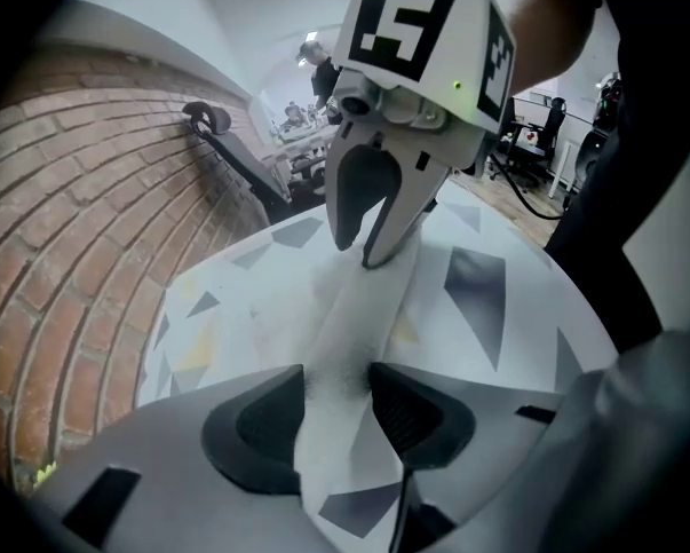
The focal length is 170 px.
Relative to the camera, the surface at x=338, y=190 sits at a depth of 141 mm.
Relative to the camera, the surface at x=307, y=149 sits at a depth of 1006 mm.
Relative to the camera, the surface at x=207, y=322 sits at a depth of 189 mm.
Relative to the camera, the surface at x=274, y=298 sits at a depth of 187 mm.
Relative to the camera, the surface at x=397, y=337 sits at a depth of 131 mm.
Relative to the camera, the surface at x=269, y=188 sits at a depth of 614 mm.
